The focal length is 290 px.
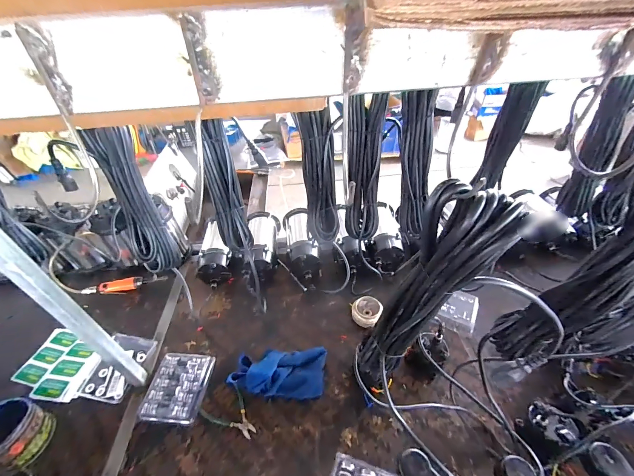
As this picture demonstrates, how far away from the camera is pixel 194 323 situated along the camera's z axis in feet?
3.033

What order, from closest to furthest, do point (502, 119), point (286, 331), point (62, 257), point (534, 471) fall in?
point (534, 471) < point (502, 119) < point (286, 331) < point (62, 257)

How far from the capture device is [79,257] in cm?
108.2

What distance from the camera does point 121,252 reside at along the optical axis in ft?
3.462

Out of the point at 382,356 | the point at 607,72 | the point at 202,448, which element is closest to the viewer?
the point at 607,72

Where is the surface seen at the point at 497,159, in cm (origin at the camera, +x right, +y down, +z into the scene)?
(39.0, -16.8, 62.8)

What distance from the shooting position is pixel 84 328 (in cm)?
60.8

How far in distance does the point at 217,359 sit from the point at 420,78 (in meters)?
0.856

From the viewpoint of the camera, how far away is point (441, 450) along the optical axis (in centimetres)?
63.9

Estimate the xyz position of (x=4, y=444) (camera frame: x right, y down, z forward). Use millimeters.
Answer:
(-669, 441, 622)

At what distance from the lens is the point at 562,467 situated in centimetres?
61.5

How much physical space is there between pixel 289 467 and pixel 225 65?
2.463ft

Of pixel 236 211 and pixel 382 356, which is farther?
pixel 236 211

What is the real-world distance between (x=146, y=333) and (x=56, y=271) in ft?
1.521

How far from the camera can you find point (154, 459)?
26.06 inches

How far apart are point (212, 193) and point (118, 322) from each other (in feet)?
2.142

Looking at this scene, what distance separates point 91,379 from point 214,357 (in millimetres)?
332

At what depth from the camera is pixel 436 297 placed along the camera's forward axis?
0.296 m

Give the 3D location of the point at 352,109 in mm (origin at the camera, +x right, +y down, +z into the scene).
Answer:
(66, -238, 540)

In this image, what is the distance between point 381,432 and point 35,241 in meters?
0.924

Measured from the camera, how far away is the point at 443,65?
0.209m

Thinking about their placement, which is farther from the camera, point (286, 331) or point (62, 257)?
point (62, 257)

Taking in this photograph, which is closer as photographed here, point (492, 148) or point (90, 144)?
point (90, 144)
